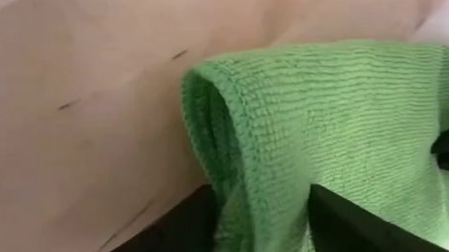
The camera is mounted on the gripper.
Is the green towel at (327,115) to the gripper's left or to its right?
right

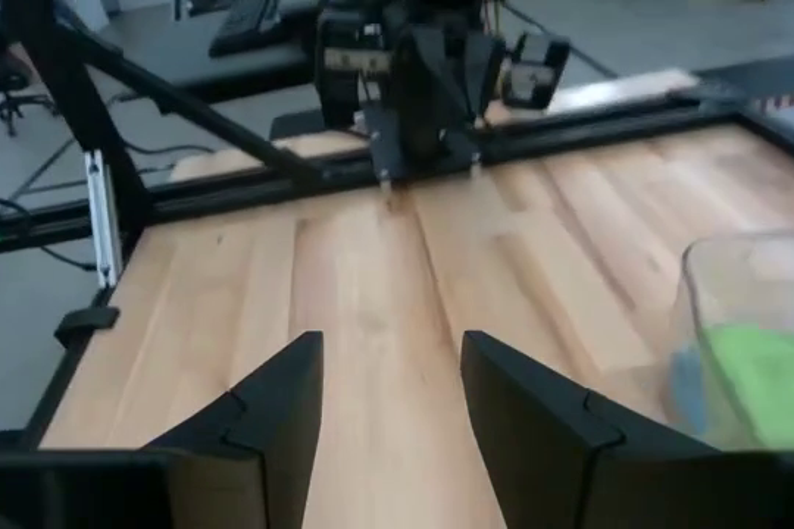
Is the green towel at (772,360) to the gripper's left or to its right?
right

